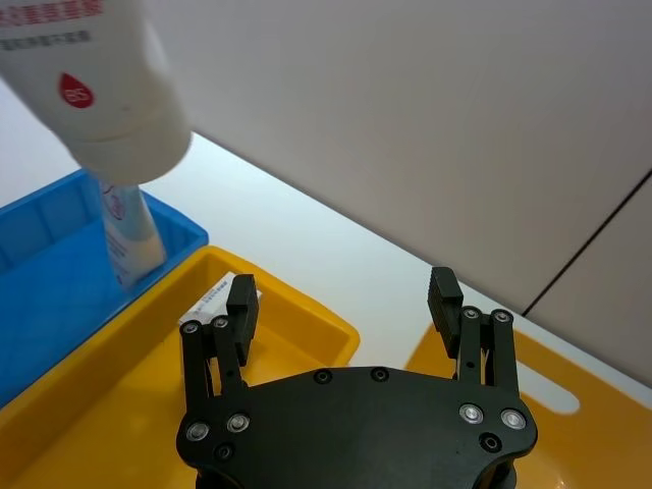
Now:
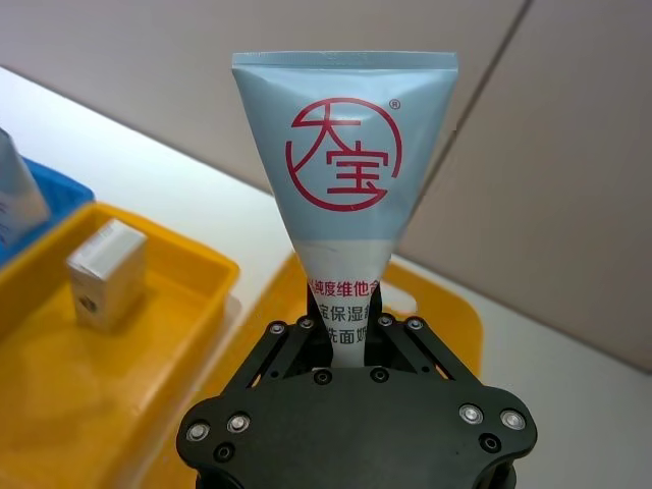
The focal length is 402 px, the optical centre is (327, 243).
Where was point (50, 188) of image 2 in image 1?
[167, 229]
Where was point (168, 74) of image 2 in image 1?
[289, 108]
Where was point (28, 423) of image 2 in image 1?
out of view
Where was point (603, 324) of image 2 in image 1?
out of view
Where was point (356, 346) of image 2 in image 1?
out of view
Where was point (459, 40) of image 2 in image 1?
out of view
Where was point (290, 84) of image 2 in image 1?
out of view
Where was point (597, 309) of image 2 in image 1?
out of view
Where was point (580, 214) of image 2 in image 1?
out of view
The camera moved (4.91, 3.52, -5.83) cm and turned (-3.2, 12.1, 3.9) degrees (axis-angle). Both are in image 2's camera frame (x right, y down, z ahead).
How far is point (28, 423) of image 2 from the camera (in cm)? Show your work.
In image 1: out of view, so can't triangulate
Estimated depth ≈ 32.9 cm
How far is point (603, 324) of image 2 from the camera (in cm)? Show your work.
In image 1: out of view, so can't triangulate
Estimated depth ≈ 49.3 cm
